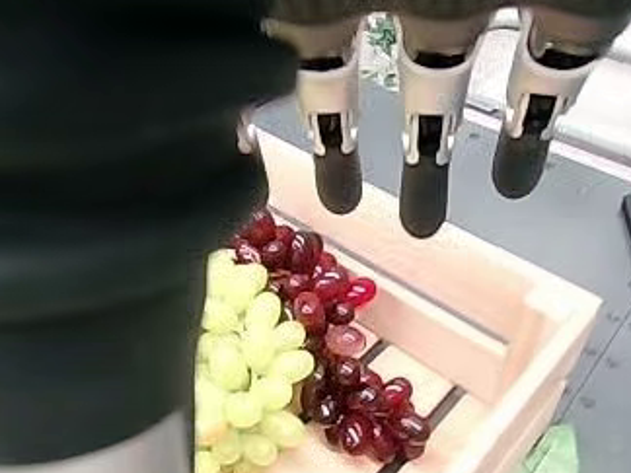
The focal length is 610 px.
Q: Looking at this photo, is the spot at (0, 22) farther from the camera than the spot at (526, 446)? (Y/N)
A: N
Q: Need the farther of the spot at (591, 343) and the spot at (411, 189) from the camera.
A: the spot at (591, 343)
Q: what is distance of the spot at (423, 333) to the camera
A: 15.3 inches
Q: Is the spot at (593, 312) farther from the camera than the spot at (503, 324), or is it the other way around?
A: the spot at (503, 324)
